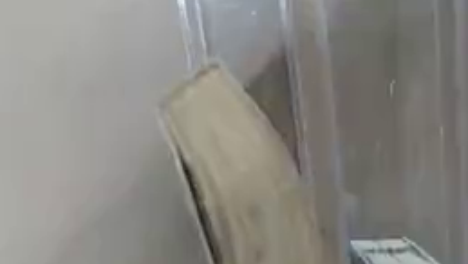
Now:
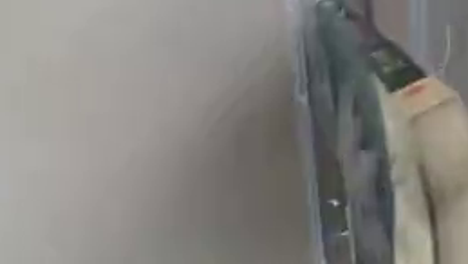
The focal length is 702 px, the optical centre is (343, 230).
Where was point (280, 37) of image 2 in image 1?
hidden
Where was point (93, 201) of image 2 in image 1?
out of view
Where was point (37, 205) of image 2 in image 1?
out of view
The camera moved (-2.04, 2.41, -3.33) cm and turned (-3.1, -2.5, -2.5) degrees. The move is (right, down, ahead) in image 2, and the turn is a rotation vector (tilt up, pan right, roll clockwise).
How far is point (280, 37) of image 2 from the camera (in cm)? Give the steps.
In image 1: hidden, so can't triangulate
Estimated depth: about 35.1 cm
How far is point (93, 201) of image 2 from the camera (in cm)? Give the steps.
In image 1: out of view, so can't triangulate
Estimated depth: about 39.0 cm
